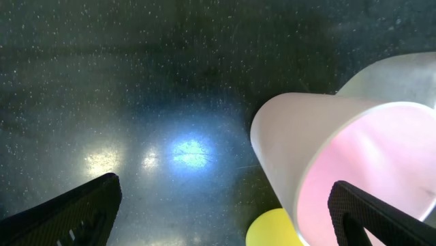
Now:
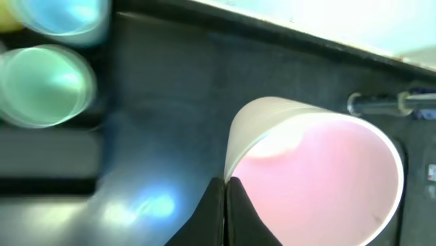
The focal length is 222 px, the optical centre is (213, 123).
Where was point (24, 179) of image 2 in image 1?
out of view
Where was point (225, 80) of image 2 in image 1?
out of view
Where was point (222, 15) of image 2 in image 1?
out of view
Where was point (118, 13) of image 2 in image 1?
out of view
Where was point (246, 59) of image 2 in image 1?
out of view
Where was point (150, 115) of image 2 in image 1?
[21, 106]
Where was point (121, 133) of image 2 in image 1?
out of view
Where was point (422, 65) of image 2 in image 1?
out of view
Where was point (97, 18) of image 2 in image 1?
out of view
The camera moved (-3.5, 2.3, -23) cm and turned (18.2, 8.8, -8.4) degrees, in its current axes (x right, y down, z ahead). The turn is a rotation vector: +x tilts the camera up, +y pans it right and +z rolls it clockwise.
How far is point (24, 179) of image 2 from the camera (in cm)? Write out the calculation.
In image 1: out of view, so can't triangulate
Depth ≈ 28.5 cm
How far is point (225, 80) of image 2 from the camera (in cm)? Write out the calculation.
In image 1: out of view, so can't triangulate
Depth ≈ 38.9 cm
